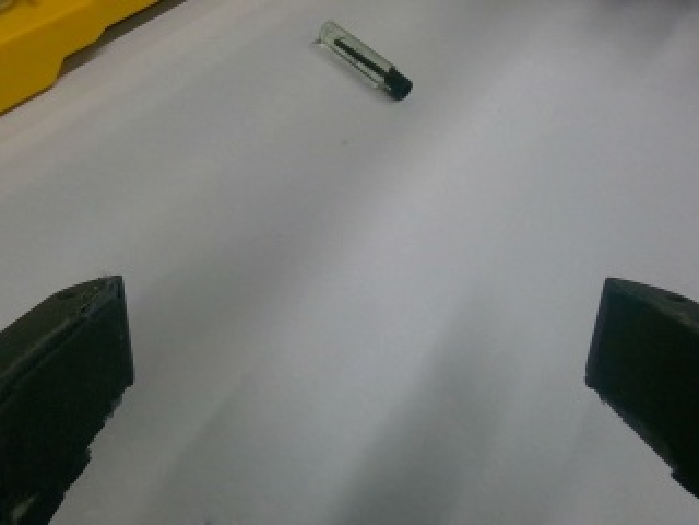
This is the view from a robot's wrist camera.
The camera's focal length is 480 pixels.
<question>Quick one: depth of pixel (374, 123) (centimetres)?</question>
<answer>It's about 19.4 cm away.</answer>
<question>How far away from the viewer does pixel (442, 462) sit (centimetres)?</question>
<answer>I'd say 12.6 cm.</answer>
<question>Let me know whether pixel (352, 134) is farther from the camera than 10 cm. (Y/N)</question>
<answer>Y.</answer>
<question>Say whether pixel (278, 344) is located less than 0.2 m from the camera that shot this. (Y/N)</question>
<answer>Y.</answer>
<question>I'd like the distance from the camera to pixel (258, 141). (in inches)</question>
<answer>7.1 in from the camera.</answer>
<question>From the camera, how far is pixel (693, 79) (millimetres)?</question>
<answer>It's 243 mm away.</answer>
